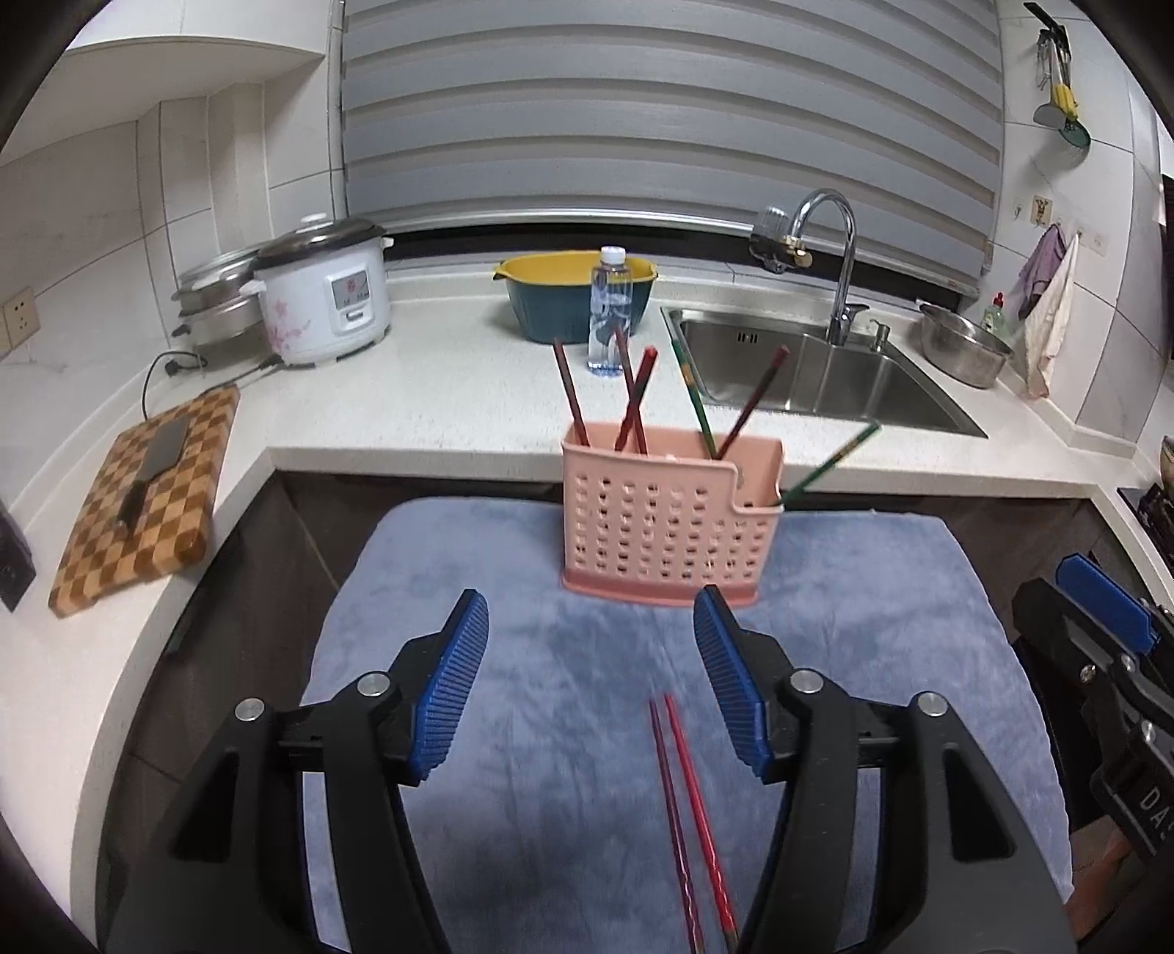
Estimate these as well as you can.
Can you estimate how wide the pink perforated utensil holder seen at (674, 521) actually is?
=> For the pink perforated utensil holder seen at (674, 521), the width is 17.9 centimeters.
I'm trying to figure out if the pink perforated utensil holder seen at (674, 521) or the steel bowl seen at (955, 346) is closer to the camera. Which?
=> In the depth comparison of the pink perforated utensil holder seen at (674, 521) and the steel bowl seen at (955, 346), the closer one is the pink perforated utensil holder.
how far away is the steel bowl seen at (955, 346) from the darker chopstick seen at (743, 415)
=> The steel bowl seen at (955, 346) lies at a distance from the darker chopstick seen at (743, 415) of about 84.1 centimeters.
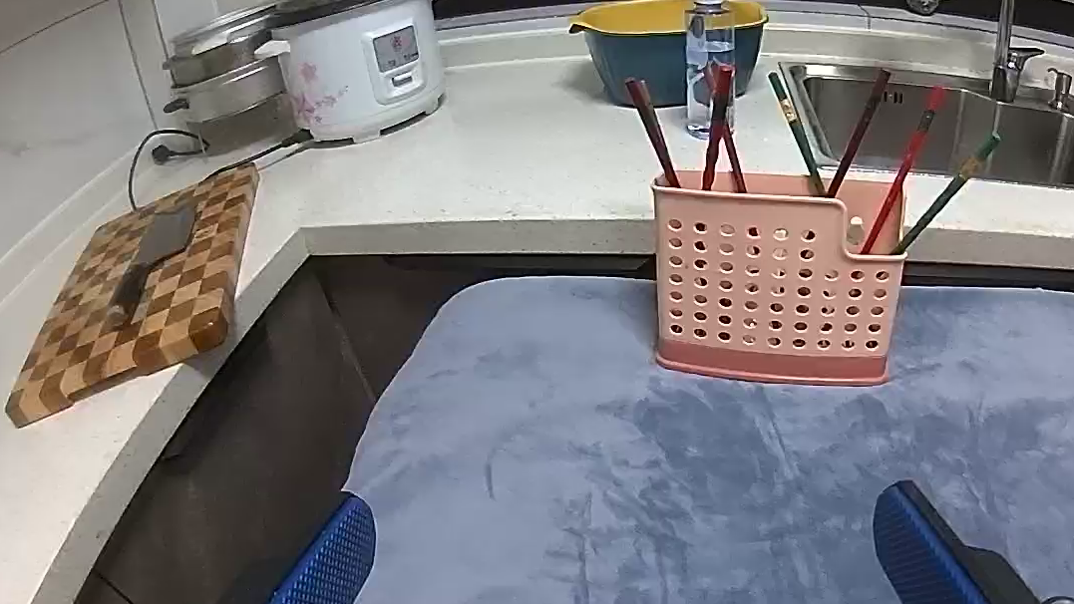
Can you estimate how wide the pink slotted holder seen at (764, 295) actually is?
=> For the pink slotted holder seen at (764, 295), the width is 18.0 centimeters.
I'm trying to figure out if the pink slotted holder seen at (764, 295) or the rice cooker seen at (354, 43) is closer to the camera. Which?
=> In the depth comparison of the pink slotted holder seen at (764, 295) and the rice cooker seen at (354, 43), the closer one is the pink slotted holder.
how far away is the dark red chopstick seen at (664, 159) from the pink slotted holder seen at (764, 295)
=> The dark red chopstick seen at (664, 159) lies at a distance from the pink slotted holder seen at (764, 295) of about 13.2 centimeters.
